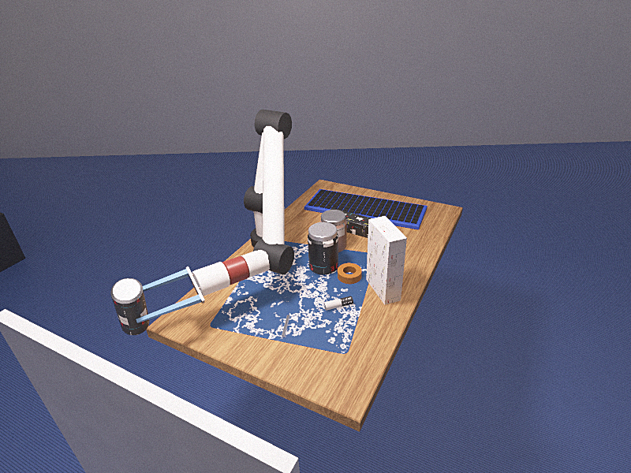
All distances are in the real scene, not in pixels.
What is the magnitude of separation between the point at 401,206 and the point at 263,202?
0.50m

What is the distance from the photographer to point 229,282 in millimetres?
879

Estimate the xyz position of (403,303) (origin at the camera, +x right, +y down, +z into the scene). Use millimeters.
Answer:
(199, 152, 961)

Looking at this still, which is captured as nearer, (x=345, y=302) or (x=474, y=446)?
(x=345, y=302)

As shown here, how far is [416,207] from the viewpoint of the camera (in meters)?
1.29

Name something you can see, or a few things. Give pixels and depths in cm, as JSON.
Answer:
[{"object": "battery", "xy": [338, 303], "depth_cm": 94.7}, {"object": "jar", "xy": [322, 248], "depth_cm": 100.9}, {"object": "can", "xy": [130, 305], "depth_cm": 75.5}]

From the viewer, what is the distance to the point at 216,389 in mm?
1779

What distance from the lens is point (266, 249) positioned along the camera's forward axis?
927 mm

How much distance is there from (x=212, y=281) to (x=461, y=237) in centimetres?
213.8

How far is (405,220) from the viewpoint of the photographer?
1.23 metres

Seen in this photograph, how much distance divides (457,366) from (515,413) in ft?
0.91

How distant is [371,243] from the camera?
0.96m

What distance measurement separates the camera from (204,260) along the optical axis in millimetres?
2558

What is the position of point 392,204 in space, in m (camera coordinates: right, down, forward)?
(0.238, -0.099, 1.316)

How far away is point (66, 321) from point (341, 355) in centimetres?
186.2

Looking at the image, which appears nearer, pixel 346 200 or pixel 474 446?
pixel 346 200

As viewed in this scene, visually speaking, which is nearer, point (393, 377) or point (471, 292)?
point (393, 377)

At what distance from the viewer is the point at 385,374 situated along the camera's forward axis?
0.82 metres
